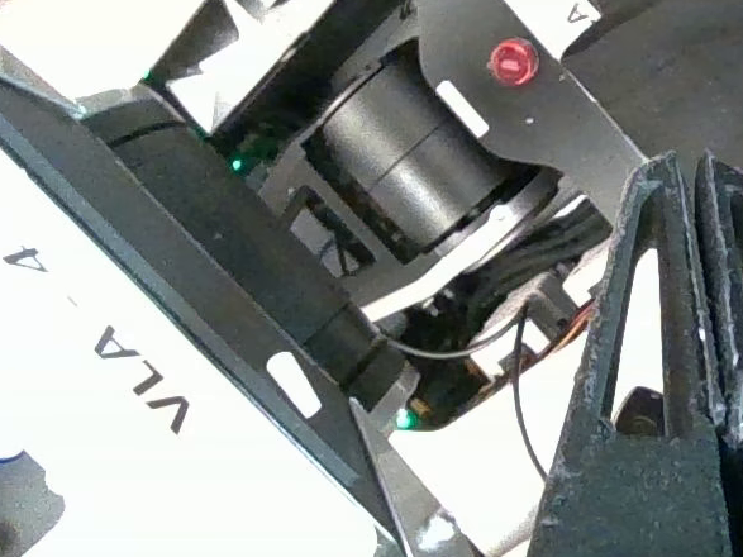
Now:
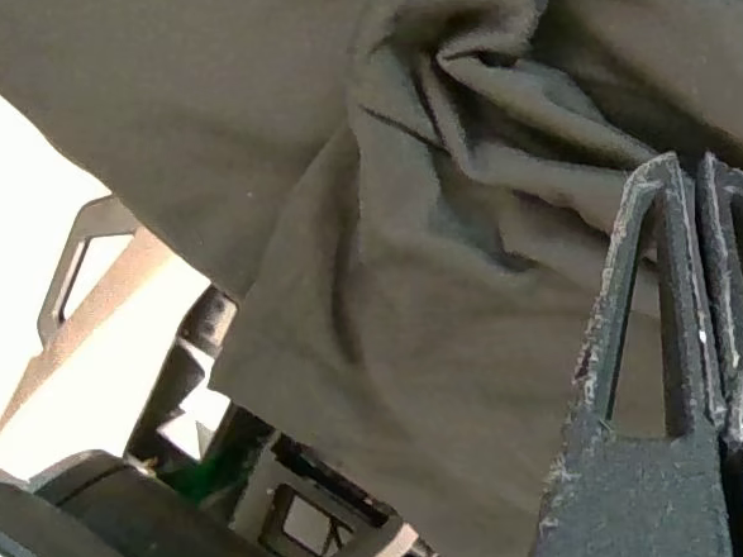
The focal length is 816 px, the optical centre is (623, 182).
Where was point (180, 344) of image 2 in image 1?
out of view
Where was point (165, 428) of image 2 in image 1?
[174, 83]
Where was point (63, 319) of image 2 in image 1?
out of view
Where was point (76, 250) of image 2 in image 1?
out of view
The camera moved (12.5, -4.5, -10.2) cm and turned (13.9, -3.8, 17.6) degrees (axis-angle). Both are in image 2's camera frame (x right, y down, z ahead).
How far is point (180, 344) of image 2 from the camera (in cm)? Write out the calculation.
Same point in image 1: out of view, so can't triangulate
Depth by eye ≈ 66.5 cm
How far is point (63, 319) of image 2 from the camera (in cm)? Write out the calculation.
Same point in image 1: out of view, so can't triangulate
Depth by eye ≈ 69.0 cm
